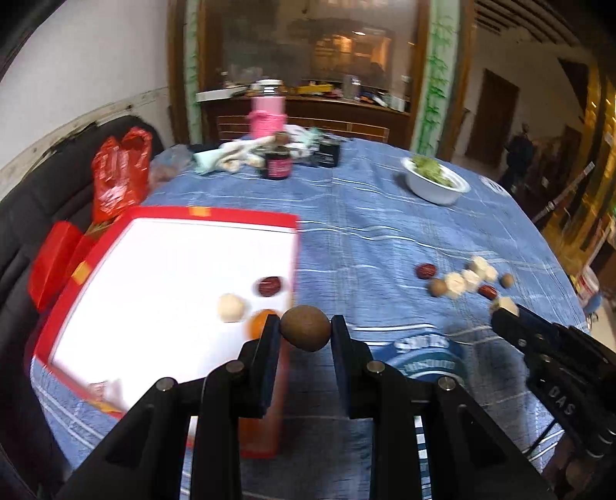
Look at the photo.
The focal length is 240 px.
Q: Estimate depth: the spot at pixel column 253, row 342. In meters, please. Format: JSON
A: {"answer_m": 0.097}
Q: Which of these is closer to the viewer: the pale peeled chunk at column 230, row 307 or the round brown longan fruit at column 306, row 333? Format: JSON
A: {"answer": "round brown longan fruit"}
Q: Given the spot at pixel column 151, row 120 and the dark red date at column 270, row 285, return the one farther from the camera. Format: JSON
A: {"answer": "spot at pixel column 151, row 120"}
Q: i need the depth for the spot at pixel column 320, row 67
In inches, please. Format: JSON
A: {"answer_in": 40.3}
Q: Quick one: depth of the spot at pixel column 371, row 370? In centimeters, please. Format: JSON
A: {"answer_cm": 7.6}
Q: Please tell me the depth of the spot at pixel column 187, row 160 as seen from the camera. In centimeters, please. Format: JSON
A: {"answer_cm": 96.7}
